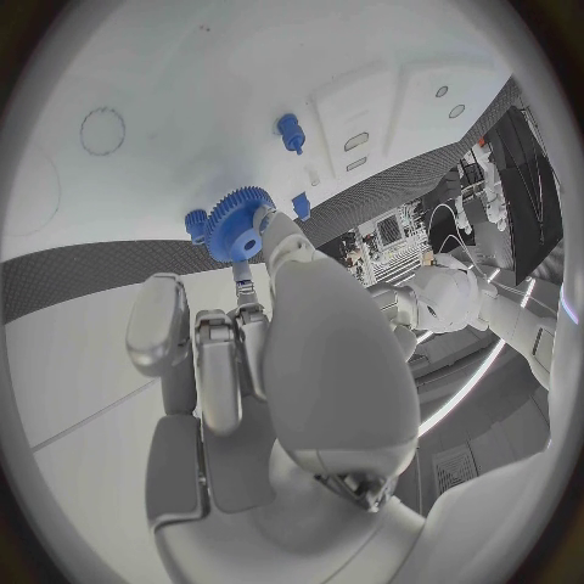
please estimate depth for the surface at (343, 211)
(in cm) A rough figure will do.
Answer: 34 centimetres
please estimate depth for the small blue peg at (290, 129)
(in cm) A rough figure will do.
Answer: 9 centimetres
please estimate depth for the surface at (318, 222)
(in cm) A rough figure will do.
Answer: 35 centimetres
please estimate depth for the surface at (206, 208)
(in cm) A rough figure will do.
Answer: 14 centimetres
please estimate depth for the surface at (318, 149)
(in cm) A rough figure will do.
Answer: 12 centimetres
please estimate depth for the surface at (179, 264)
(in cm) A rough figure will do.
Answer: 23 centimetres
